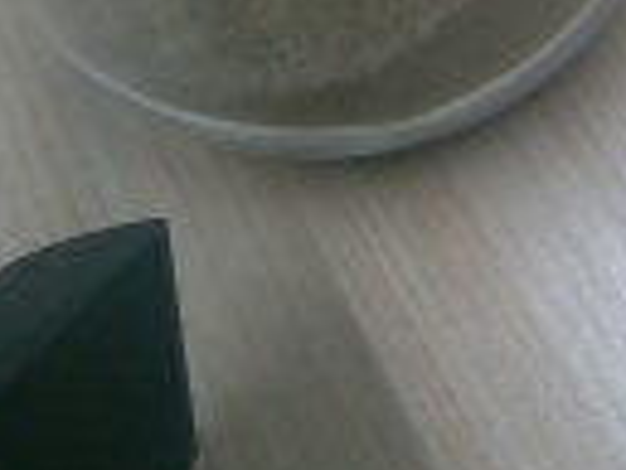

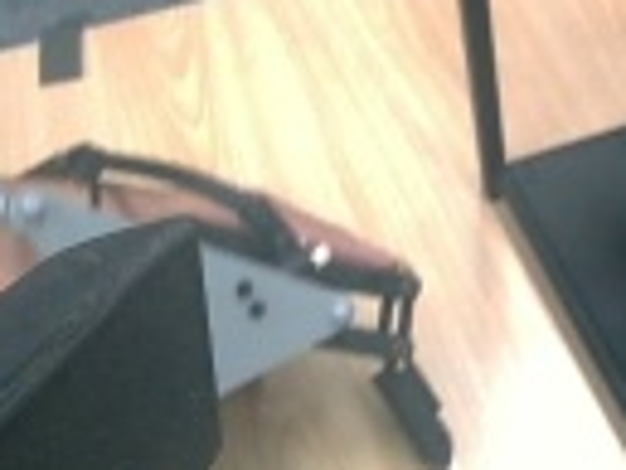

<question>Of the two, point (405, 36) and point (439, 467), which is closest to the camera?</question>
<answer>Point (439, 467)</answer>
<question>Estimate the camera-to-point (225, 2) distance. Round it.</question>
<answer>Roughly 58 cm</answer>
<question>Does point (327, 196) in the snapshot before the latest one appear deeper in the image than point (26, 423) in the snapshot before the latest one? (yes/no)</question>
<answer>Yes</answer>
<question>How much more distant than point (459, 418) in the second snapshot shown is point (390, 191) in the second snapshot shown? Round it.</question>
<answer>Roughly 8 cm</answer>
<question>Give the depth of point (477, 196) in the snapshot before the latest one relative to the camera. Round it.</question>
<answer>Roughly 12 cm</answer>
